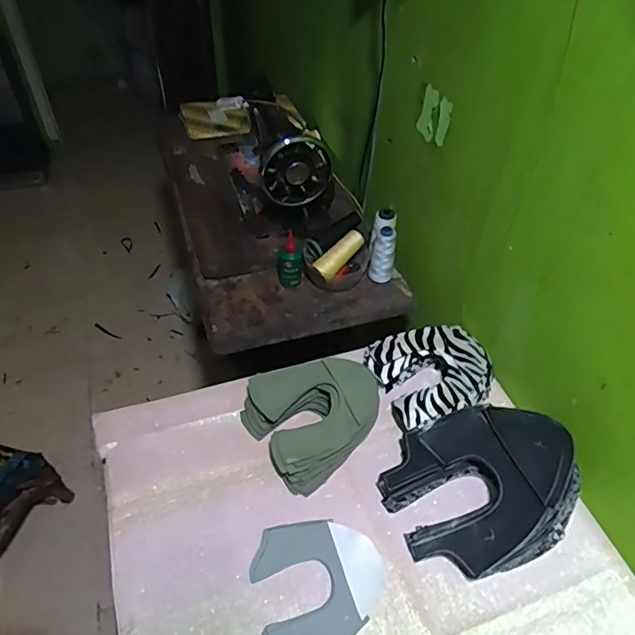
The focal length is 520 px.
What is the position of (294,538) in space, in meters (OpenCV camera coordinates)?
(-0.029, 0.281, 0.658)

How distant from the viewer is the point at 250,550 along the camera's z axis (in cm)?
64.6

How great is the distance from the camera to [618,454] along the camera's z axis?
62.9 cm

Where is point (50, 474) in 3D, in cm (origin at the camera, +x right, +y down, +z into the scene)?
(-66.9, 39.3, 129.3)

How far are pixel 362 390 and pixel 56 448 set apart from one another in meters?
1.339

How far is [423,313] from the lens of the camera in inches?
40.28

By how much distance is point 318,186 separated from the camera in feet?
3.322

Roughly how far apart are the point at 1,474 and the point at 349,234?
93.4 centimetres

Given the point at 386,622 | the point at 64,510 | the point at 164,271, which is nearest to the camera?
the point at 386,622

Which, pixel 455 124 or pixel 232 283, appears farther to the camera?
pixel 232 283

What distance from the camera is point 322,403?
770 millimetres

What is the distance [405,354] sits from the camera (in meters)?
0.804

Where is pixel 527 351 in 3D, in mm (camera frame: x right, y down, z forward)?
(307, 50, 755)

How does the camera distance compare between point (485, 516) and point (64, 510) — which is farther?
point (64, 510)

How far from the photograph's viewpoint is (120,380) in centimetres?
180.1

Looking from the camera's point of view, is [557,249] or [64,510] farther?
[64,510]

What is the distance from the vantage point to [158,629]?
58.8 cm

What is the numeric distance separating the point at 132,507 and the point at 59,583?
87.9cm

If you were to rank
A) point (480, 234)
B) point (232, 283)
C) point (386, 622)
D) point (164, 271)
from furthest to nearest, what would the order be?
point (164, 271) → point (232, 283) → point (480, 234) → point (386, 622)

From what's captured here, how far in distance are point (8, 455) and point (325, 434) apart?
87.5 centimetres

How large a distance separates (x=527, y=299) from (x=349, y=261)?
0.370 meters

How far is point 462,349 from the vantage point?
80.0 cm

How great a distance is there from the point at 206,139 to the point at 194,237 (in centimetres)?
41.8
